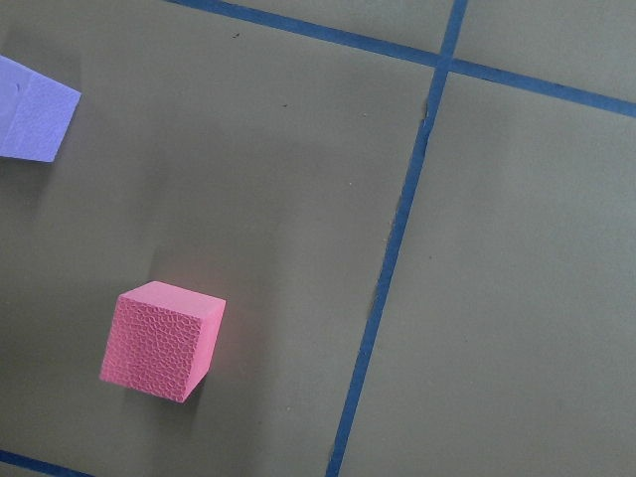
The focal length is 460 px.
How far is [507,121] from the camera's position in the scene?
0.35m

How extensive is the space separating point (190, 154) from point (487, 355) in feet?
0.93

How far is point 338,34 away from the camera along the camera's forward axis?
0.35 meters

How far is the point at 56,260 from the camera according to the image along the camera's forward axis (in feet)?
1.21

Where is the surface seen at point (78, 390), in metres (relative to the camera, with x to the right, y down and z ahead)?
(-0.198, 0.126, 0.377)

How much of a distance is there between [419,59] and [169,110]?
198 millimetres

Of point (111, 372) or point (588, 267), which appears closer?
point (111, 372)

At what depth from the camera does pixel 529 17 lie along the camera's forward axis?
346 mm

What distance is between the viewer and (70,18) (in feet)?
1.17

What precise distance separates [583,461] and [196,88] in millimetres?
428

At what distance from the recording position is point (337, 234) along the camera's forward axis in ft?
1.19

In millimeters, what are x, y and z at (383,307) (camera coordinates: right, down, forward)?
(51, 56, 365)

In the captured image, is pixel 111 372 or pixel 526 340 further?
pixel 526 340

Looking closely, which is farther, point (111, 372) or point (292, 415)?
point (292, 415)

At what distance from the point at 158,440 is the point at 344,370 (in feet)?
0.54

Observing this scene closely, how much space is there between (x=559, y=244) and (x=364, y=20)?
9.04 inches

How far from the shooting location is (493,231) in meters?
0.36

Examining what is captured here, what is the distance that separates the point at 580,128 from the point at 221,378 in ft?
1.12

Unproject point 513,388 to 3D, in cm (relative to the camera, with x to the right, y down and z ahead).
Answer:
(15.5, 12.0, 36.6)

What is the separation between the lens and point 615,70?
1.136 ft

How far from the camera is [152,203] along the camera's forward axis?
0.36 meters
